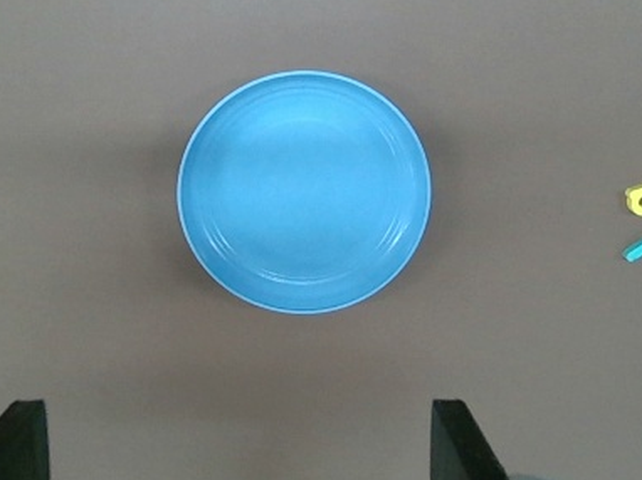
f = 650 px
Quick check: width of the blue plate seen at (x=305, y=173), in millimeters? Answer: Around 197 millimeters, I'd say.
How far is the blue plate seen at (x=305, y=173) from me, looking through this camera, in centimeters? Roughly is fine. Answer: Maybe 53 centimeters.
